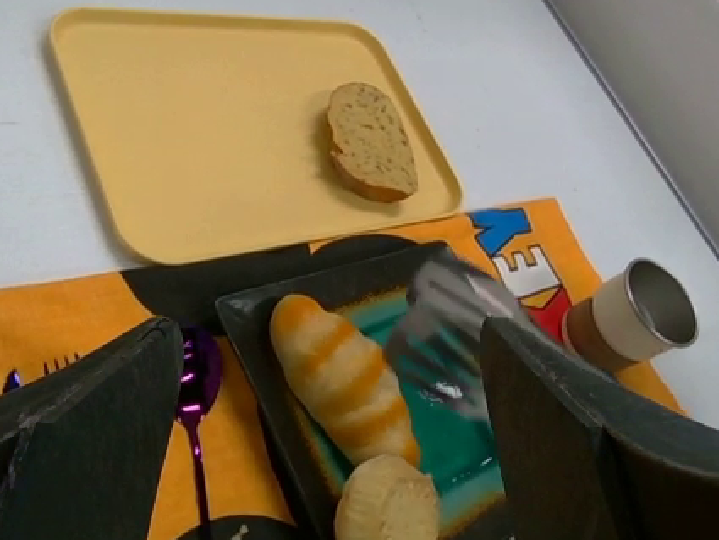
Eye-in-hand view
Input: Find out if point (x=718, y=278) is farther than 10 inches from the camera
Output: yes
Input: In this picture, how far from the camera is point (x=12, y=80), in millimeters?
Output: 431 millimeters
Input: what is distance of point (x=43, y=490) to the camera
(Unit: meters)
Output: 0.082 meters
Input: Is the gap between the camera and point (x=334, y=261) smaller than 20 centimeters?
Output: no
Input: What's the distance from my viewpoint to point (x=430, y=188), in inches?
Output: 22.7 inches
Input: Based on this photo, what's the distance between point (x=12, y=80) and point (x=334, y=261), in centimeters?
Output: 24.6 centimeters
